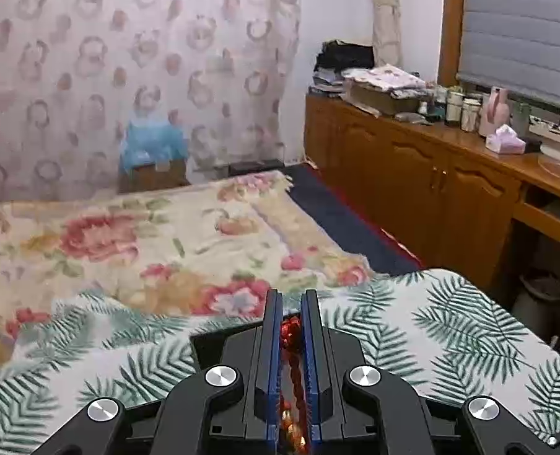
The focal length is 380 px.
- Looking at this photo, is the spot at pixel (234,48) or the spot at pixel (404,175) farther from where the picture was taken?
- The spot at pixel (234,48)
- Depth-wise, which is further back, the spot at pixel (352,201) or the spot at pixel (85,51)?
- The spot at pixel (352,201)
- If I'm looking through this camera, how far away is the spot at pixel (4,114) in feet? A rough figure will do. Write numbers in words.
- Five feet
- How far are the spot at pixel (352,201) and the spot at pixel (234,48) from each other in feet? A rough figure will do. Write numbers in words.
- Four feet
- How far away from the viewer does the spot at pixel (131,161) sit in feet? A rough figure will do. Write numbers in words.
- Six feet
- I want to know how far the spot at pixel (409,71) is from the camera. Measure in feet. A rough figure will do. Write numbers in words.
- Seven feet
